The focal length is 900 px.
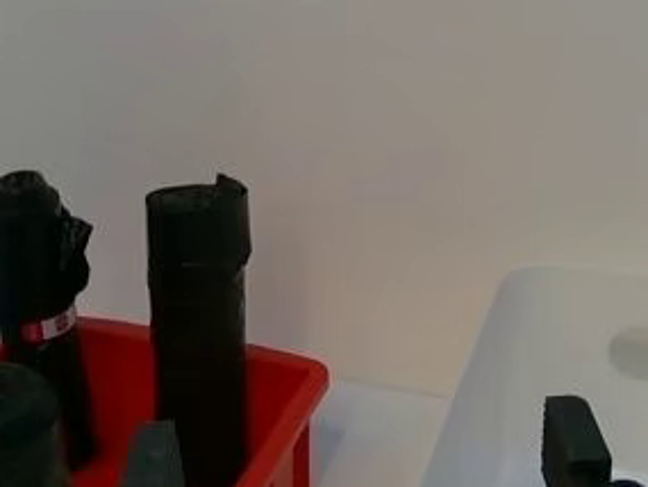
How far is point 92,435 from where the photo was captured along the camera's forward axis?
1.635 ft

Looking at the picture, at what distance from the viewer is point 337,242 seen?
0.550 m

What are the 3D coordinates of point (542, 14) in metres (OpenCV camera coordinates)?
(0.114, -0.119, 0.454)

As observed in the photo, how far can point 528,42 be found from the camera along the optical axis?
1.518 feet

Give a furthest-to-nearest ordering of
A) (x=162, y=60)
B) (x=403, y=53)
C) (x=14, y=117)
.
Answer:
(x=14, y=117), (x=162, y=60), (x=403, y=53)

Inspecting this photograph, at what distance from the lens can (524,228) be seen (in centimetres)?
50.9

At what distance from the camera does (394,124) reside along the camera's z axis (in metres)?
0.506

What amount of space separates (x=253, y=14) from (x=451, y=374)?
0.250 meters

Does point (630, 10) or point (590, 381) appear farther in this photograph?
point (590, 381)

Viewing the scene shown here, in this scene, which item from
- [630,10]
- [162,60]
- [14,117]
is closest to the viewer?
[630,10]

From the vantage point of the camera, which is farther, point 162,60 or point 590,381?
point 162,60

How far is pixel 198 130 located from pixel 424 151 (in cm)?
14.0

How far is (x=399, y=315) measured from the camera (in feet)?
1.831

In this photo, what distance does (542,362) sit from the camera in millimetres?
487

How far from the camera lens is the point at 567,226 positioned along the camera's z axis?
0.501 metres

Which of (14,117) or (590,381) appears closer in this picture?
(590,381)

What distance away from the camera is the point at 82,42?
54.5 centimetres

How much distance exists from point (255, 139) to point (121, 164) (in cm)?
9.6

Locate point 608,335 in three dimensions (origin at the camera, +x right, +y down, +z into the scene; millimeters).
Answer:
(150, 48, 477)

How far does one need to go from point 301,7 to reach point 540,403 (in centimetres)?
25.5

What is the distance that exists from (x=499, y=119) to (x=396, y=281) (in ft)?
0.398

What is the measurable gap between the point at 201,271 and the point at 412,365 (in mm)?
198

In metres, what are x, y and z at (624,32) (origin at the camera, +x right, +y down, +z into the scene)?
(0.154, -0.107, 0.446)
